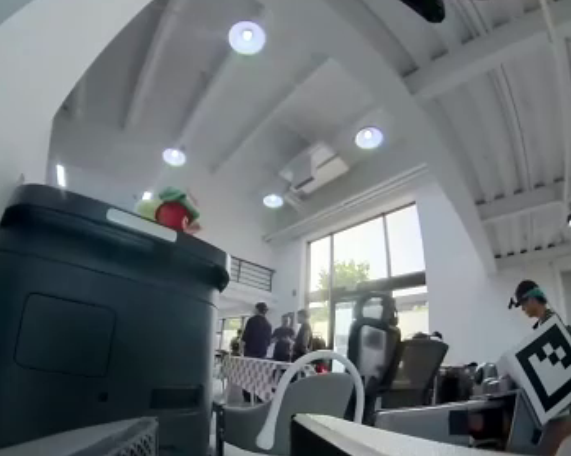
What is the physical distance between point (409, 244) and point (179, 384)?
19.255 feet

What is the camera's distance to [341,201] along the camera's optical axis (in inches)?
233.38

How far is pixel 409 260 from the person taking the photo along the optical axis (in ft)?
17.491

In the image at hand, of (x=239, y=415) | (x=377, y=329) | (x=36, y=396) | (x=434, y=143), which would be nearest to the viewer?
(x=36, y=396)

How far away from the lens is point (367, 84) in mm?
1522

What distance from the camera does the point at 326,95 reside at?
184.91 inches

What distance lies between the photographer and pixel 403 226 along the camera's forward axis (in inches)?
224.62

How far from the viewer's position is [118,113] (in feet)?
15.220

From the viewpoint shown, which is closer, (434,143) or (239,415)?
(239,415)

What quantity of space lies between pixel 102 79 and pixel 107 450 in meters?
6.026

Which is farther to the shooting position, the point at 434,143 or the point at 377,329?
the point at 434,143

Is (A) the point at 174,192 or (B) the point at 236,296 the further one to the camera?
(B) the point at 236,296

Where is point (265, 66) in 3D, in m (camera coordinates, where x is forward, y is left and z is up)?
(4.166, 0.233, 2.838)

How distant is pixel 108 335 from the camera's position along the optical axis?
31.8 centimetres

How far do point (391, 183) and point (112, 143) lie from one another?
6.173 metres

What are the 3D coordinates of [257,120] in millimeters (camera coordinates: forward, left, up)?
(5174, 513, 2267)

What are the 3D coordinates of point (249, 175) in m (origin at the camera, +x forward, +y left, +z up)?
(6.432, 0.890, 1.361)

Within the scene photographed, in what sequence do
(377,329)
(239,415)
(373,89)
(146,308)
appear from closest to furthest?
(146,308) → (239,415) → (377,329) → (373,89)

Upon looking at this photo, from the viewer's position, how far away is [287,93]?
4.672 meters

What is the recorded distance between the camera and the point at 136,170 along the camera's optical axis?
525.8cm

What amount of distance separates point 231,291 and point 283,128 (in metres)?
4.133

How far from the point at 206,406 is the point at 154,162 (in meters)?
6.173

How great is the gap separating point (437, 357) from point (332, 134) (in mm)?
4898
